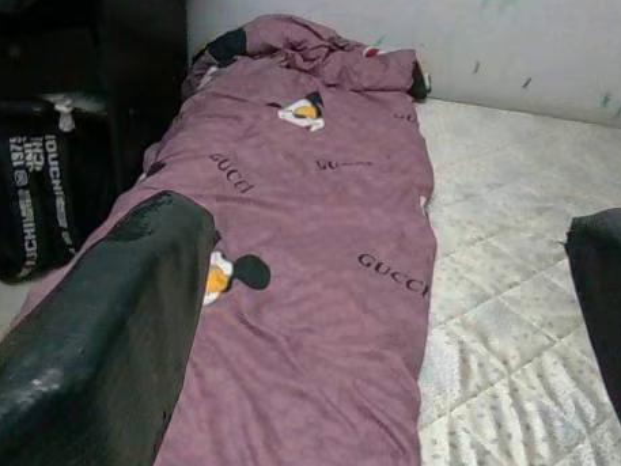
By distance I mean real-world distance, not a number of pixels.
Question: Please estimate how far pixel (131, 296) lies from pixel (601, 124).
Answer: Roughly 142.1 cm

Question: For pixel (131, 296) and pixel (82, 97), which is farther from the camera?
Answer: Pixel (82, 97)

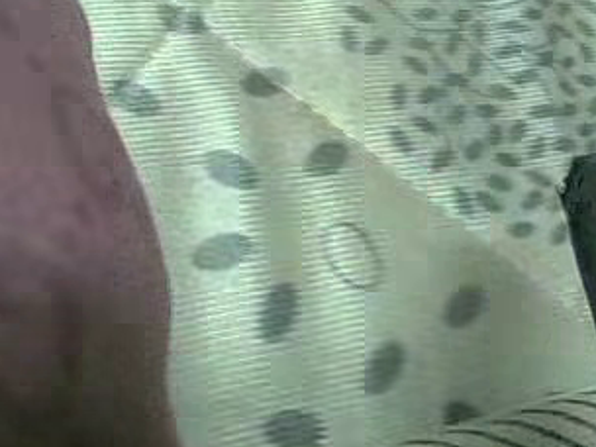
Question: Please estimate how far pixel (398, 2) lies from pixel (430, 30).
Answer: Roughly 0.7 cm

